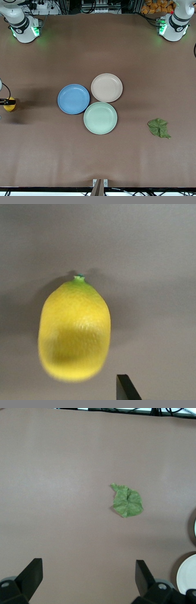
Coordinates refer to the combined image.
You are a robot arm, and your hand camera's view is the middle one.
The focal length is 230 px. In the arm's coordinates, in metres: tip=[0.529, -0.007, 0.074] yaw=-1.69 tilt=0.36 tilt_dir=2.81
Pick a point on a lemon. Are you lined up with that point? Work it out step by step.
Lemon: pixel (73, 330)
Going straight down, the gripper lands at: (52, 367)
Gap right in the picture ≈ 0.016 m
Gap up in the picture ≈ 0.031 m
Picture right, in the arm's axes = (cos(yaw), sin(yaw)) = (cos(-1.69), sin(-1.69)) = (-0.119, -0.993)
Picture up, in the arm's axes = (-sin(yaw), cos(yaw)) = (0.993, -0.119)
Move = gap right · picture right + gap up · picture up = 0.016 · (-0.119, -0.993) + 0.031 · (0.993, -0.119) = (0.029, -0.020) m
Target = tip + move = (0.529, -0.007) + (0.029, -0.020) = (0.558, -0.027) m
Length of the move = √(0.029² + (-0.020)²) = 0.035 m
Lined up (within 0.02 m)? 0.035 ≥ 0.02, so no
